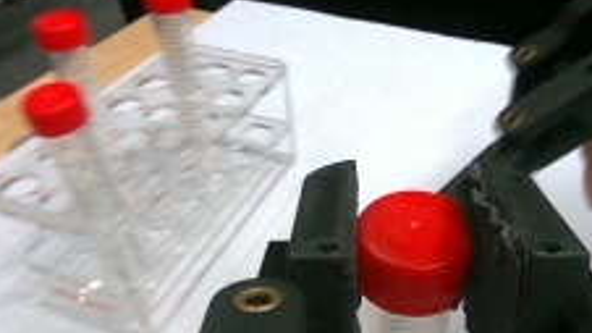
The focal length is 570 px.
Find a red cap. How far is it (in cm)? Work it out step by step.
Position in the image: (415, 237)
Edge pixels: (413, 192), (413, 315)
Apparent size = 315 - 192 = 123 px
Physical size ≈ 1.9 cm
Depth = focal length * physical size / apparent size = 570 * 1.9 / 123 = 8.8 cm
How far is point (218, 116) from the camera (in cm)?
29.5
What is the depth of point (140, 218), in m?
0.243
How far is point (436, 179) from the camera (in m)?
0.359
